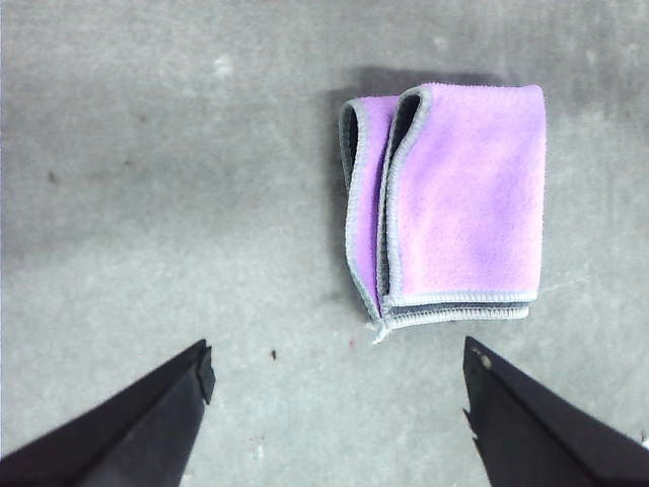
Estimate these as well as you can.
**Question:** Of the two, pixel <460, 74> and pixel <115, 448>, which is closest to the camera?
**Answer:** pixel <115, 448>

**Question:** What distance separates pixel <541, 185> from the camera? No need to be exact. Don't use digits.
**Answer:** two hundred sixty-seven millimetres

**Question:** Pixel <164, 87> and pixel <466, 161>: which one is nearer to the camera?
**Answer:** pixel <164, 87>

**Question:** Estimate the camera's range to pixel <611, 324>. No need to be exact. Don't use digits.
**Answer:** three hundred forty-three millimetres

